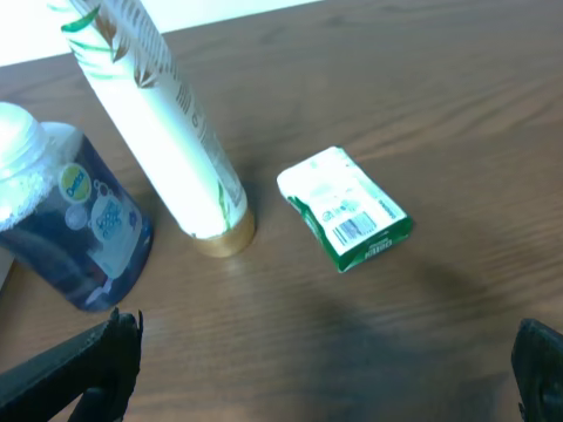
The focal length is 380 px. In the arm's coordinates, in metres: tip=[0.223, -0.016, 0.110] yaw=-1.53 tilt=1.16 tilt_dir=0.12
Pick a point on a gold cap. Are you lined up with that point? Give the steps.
Gold cap: pixel (219, 246)
Going straight down, the gripper lands: below the image
Gap right in the image: about -0.090 m
Gap up in the image: about 0.116 m
Image right, in the arm's axes = (cos(yaw), sin(yaw)) = (cos(-1.53), sin(-1.53)) = (0.041, -0.999)
Image up, in the arm's axes = (-sin(yaw), cos(yaw)) = (0.999, 0.041)
Move = gap right * image right + gap up * image up = -0.090 * (0.041, -0.999) + 0.116 * (0.999, 0.041) = (0.112, 0.095) m
Goal = tip + move = (0.223, -0.016) + (0.112, 0.095) = (0.335, 0.079) m
Distance to move = sqrt(0.112^2 + 0.095^2) = 0.147 m
Lined up (within 0.02 m)? 0.147 >= 0.02, so no
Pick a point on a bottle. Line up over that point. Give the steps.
Bottle: pixel (45, 204)
Going straight down, the gripper lands: below the image
Gap right in the image: about -0.154 m
Gap up in the image: about 0.095 m
Image right, in the arm's axes = (cos(yaw), sin(yaw)) = (cos(-1.53), sin(-1.53)) = (0.041, -0.999)
Image up, in the arm's axes = (-sin(yaw), cos(yaw)) = (0.999, 0.041)
Move = gap right * image right + gap up * image up = -0.154 * (0.041, -0.999) + 0.095 * (0.999, 0.041) = (0.089, 0.158) m
Goal = tip + move = (0.223, -0.016) + (0.089, 0.158) = (0.312, 0.142) m
Distance to move = sqrt(0.089^2 + 0.158^2) = 0.181 m
Lined up before moving (within 0.02 m)? 0.181 >= 0.02, so no
